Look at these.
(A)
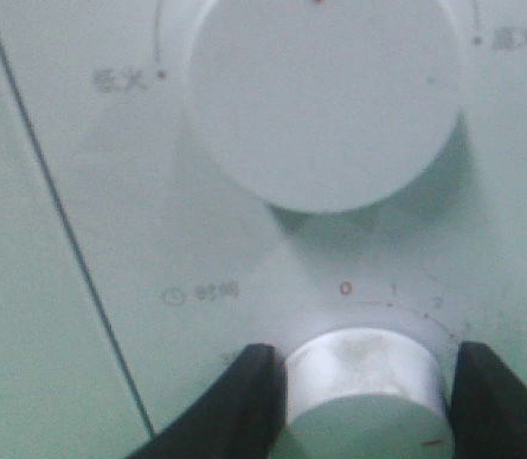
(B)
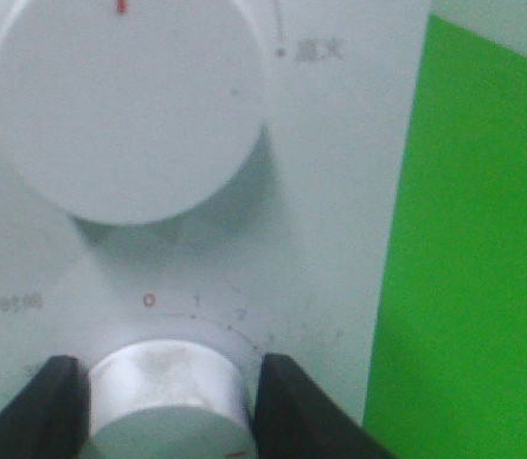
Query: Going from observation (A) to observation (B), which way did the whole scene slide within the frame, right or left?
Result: Left
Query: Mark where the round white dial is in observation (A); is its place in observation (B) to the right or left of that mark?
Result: Left
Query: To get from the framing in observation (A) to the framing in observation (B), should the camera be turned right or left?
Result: Right
